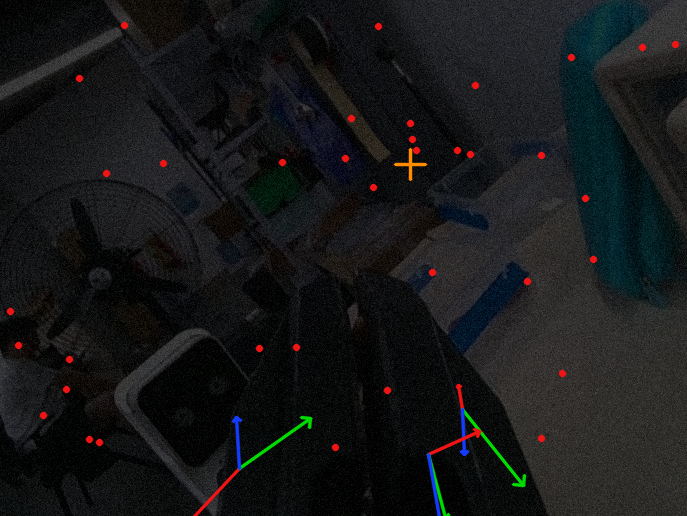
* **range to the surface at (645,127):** 33.2 cm
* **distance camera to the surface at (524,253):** 60.7 cm
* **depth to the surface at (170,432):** 20.8 cm
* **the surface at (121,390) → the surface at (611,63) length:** 32.5 cm
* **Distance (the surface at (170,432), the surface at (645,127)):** 32.5 cm
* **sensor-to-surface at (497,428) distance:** 6.3 cm
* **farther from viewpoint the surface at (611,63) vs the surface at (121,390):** The surface at (611,63)
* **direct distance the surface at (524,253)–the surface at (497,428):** 57.5 cm
